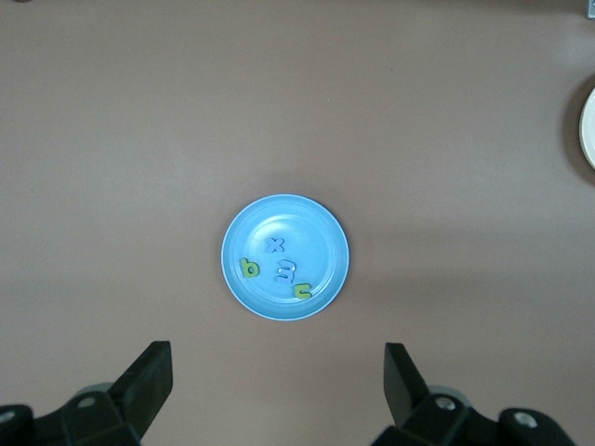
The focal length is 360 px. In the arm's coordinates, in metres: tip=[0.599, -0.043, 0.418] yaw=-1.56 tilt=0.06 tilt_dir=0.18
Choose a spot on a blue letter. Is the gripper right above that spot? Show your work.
Blue letter: pixel (285, 272)
Where the gripper would land: (297, 258)
Gap right in the image ≈ -0.019 m
Gap up in the image ≈ -0.022 m
Image right, in the arm's axes = (cos(yaw), sin(yaw)) = (cos(-1.56), sin(-1.56)) = (0.011, -1.000)
Image up, in the arm's axes = (-sin(yaw), cos(yaw)) = (1.000, 0.011)
Move = gap right · image right + gap up · image up = -0.019 · (0.011, -1.000) + (-0.022) · (1.000, 0.011) = (-0.022, 0.019) m
New position = tip + move = (0.599, -0.043) + (-0.022, 0.019) = (0.577, -0.024) m
Distance to move = √((-0.022)² + 0.019²) = 0.029 m
Lined up (within 0.02 m)? 0.029 ≥ 0.02, so no
